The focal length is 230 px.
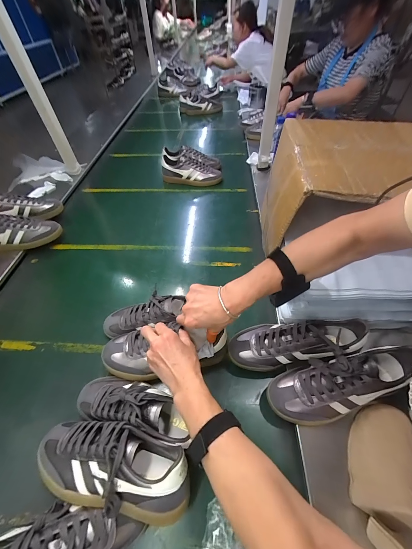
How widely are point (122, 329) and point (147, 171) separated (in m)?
0.981

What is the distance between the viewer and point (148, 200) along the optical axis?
0.937 metres

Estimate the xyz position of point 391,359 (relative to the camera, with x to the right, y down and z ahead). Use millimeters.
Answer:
(350, 160, 432)

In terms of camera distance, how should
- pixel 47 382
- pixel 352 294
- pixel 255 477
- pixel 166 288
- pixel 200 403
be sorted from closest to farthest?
pixel 255 477, pixel 200 403, pixel 352 294, pixel 47 382, pixel 166 288

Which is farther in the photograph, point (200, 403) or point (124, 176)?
point (124, 176)

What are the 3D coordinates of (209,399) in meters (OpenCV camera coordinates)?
(0.005, 0.168, 0.308)

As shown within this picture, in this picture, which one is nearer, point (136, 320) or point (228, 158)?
point (136, 320)

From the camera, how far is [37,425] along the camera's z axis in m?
0.446

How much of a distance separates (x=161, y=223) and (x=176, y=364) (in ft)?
1.966

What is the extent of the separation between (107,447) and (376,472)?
0.391 m

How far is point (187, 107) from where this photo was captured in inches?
67.33

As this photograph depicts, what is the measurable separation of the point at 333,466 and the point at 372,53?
5.079 ft

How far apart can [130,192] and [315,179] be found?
0.813 m

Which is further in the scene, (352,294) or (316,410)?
(352,294)

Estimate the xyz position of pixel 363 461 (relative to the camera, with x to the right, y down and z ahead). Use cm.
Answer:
(23.9, 28.4, 34.9)

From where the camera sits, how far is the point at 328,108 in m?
1.092

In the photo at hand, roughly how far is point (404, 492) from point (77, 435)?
48.0 cm

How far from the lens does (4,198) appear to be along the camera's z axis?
777 millimetres

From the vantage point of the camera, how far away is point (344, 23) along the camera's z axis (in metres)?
1.036

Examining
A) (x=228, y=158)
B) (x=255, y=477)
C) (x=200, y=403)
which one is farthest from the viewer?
(x=228, y=158)

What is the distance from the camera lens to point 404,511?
292 mm

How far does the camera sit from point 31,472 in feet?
1.308

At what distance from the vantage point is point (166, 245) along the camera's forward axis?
75.1 centimetres
